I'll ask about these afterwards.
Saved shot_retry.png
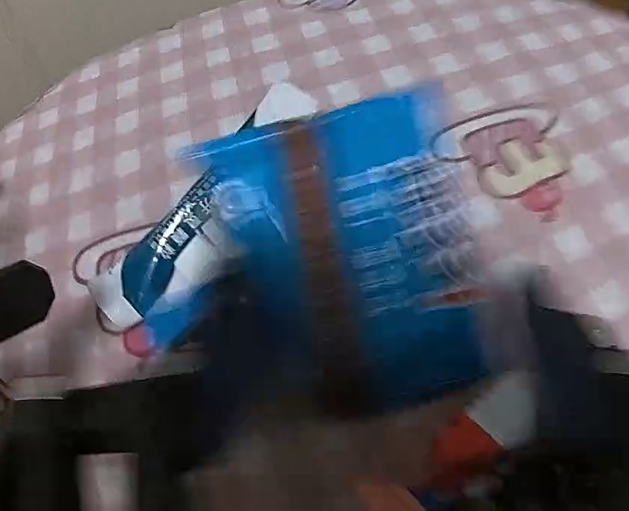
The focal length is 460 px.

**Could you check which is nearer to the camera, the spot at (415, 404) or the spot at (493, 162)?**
The spot at (415, 404).

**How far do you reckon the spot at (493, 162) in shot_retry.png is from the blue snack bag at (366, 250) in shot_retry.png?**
7.6 centimeters.

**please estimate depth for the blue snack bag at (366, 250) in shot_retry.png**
11.0 centimeters.

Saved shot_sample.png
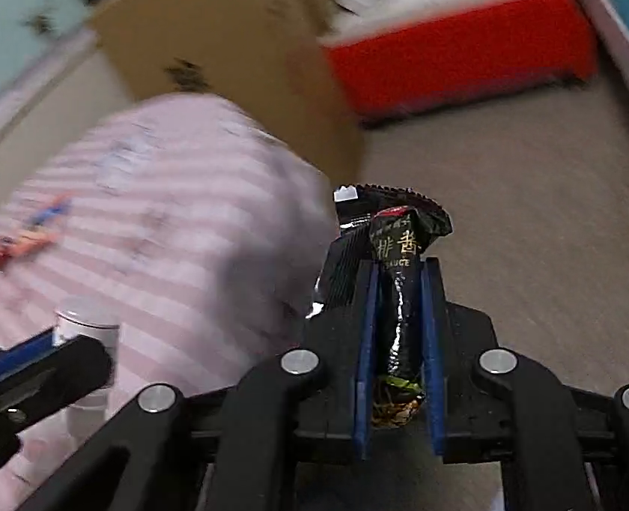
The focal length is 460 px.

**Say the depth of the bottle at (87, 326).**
13.9 centimeters.

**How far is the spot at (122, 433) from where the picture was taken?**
6.9 centimeters.

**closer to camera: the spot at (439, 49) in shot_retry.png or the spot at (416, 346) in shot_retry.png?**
The spot at (416, 346) in shot_retry.png.

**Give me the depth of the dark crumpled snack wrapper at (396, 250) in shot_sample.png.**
11.8 centimeters.

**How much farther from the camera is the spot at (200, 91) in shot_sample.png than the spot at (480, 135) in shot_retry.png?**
93.9 centimeters.

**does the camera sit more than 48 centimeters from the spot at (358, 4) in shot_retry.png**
No.

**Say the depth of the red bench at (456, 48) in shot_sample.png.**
119.4 centimeters.

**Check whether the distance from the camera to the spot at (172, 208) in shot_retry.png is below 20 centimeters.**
Yes.

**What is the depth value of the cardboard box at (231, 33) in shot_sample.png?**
96.3 centimeters.

